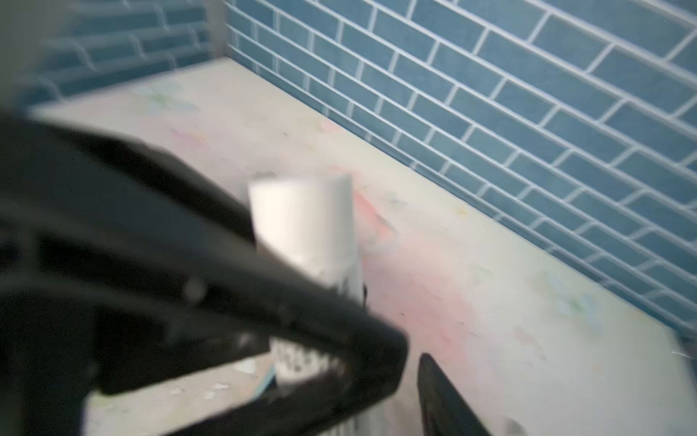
> Less than 0.4 m from the camera: is that where the spot at (463, 188) is? Yes or no?
no
> What's the range from the camera to the spot at (622, 311)?
0.487 m
> Is the spot at (330, 133) at less than 1 m from the camera? Yes or no?
yes
> The spot at (492, 194) nearer to the lens than the spot at (640, 50)? Yes or no?
no
> how far is it the spot at (463, 188) to the spot at (330, 133)
0.317 m
> Estimate the camera's range to the spot at (263, 49).
0.589 m
